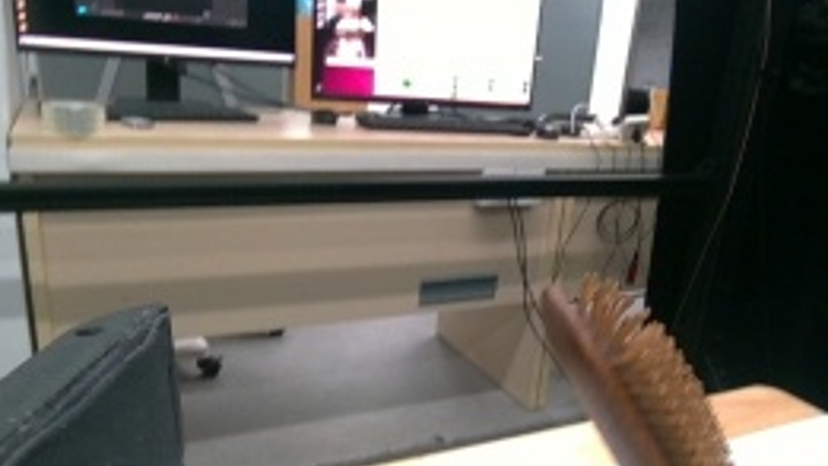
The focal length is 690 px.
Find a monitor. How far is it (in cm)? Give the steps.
Position in the image: (423, 26)
Edge pixels: (313, 23), (537, 49)
Apparent size = sqrt((537 - 313)^2 + (49 - 23)^2) = 226 px
Actual size: about 60.9 cm
Depth = focal length * actual size / apparent size = 690 * 60.9 / 226 = 185.9 cm
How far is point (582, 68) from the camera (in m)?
5.12
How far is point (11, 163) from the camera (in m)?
1.16
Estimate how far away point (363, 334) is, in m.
2.29
